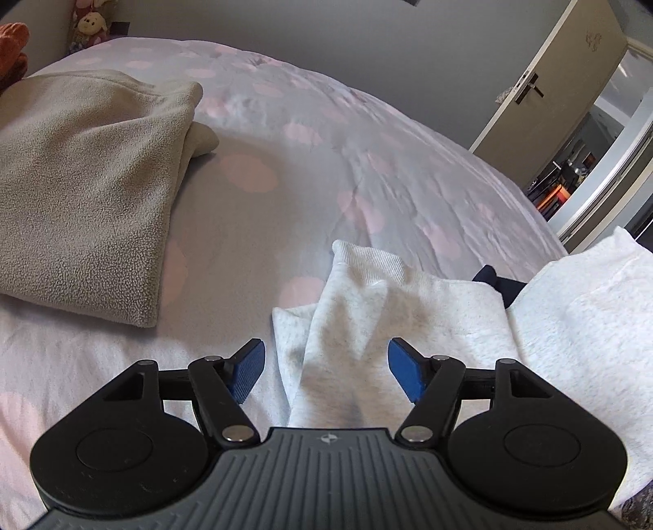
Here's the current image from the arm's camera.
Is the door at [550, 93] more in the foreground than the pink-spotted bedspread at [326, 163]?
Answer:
No.
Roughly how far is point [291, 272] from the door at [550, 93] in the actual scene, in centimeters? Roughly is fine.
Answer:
216 cm.
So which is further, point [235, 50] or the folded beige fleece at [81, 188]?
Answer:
Point [235, 50].
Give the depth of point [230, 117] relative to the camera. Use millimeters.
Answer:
415 mm.
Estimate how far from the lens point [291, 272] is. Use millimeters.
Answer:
279 mm.
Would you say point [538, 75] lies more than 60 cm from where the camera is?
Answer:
Yes.
